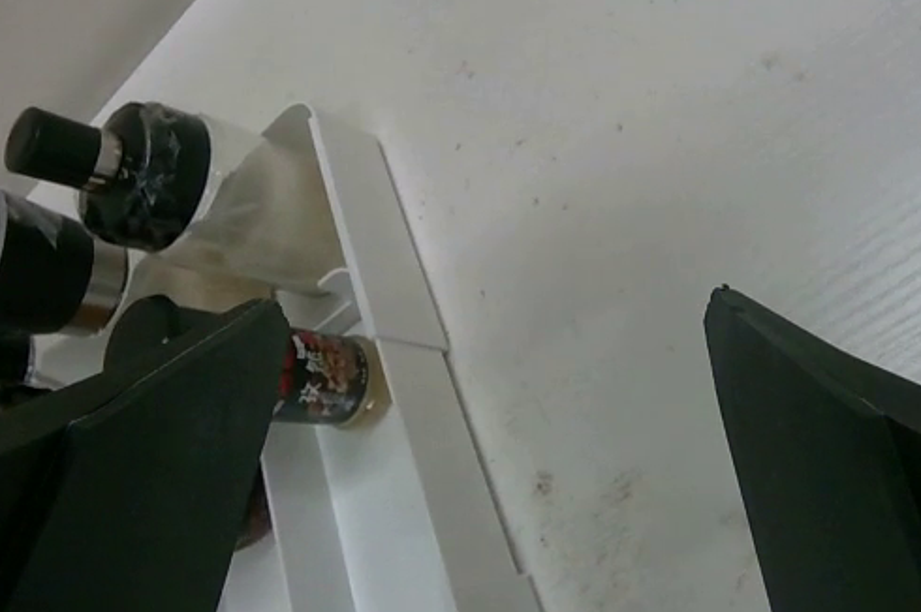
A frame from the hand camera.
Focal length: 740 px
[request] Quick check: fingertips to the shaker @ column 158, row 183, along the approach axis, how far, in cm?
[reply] approx. 10.4 centimeters
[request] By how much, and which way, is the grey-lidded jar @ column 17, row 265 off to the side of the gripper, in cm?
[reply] left 18.9 centimeters
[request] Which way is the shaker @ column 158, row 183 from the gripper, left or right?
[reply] left
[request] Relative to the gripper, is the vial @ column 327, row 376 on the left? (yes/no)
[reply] yes
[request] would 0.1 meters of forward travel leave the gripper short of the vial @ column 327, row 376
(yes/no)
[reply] no
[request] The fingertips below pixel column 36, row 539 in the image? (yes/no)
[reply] no
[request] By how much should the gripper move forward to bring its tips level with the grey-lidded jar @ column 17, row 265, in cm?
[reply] approx. 8.8 centimeters
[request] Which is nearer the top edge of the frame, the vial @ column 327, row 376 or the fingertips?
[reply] the fingertips
